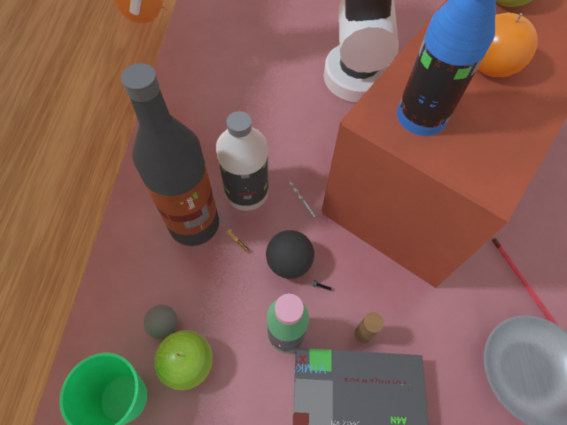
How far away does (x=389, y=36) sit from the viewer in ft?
2.126

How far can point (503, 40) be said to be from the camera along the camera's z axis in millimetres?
461

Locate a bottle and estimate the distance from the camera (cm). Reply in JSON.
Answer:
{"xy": [170, 162], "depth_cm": 46.1}

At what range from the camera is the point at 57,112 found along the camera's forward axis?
2.433 feet

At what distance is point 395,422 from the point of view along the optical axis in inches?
19.96

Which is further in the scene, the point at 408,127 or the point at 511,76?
the point at 511,76

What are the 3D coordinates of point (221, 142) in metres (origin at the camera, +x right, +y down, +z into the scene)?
(-0.080, -0.091, 0.562)

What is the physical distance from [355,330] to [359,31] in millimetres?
427

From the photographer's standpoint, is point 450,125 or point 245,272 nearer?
point 450,125

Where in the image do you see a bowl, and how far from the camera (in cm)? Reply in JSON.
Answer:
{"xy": [529, 369], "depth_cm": 56.6}

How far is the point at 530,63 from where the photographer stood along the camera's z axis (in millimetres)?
523

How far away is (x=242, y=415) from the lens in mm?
538

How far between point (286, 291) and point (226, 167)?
0.191 metres

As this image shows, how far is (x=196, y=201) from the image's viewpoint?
0.536 metres

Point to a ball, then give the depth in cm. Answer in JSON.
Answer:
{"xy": [290, 254], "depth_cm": 56.7}

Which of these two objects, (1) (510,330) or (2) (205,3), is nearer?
(1) (510,330)

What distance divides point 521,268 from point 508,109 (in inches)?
10.22

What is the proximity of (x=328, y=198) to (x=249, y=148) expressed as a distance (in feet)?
0.462

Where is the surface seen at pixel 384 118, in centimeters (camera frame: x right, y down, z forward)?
(11.2, -10.4, 48.1)

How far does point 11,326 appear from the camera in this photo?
2.245 ft
